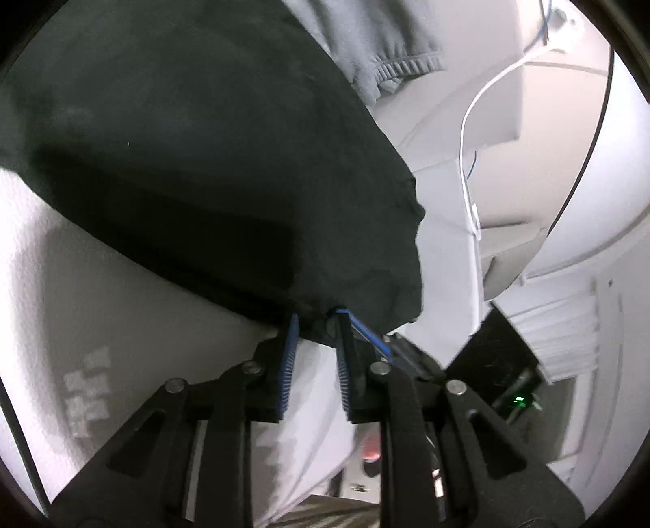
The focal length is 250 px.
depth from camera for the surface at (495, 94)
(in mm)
Approximately 379 millimetres

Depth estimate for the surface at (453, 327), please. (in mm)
Approximately 486 millimetres

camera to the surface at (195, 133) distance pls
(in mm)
Approximately 111 millimetres

